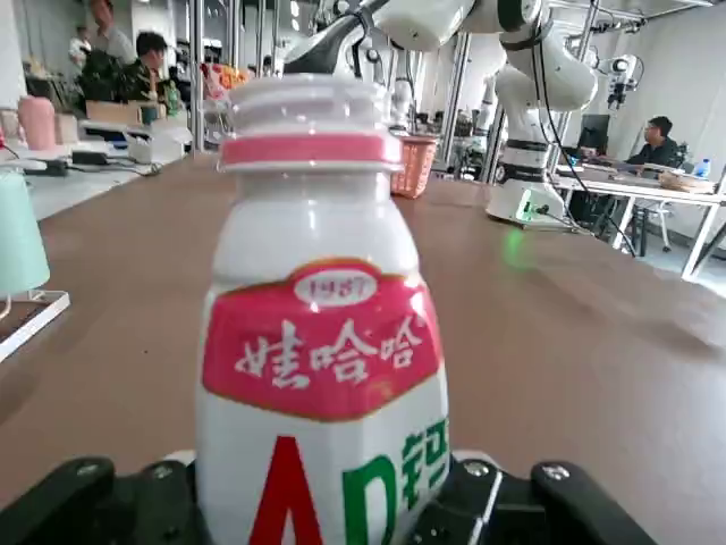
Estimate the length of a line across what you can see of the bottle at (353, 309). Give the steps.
Actual span ≈ 4.5 cm
Endpoints: (203, 309), (435, 309)
Span in the image = 435 - 203 = 232 px
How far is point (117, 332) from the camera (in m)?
0.436
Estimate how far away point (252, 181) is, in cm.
8.4
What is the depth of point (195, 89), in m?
1.358
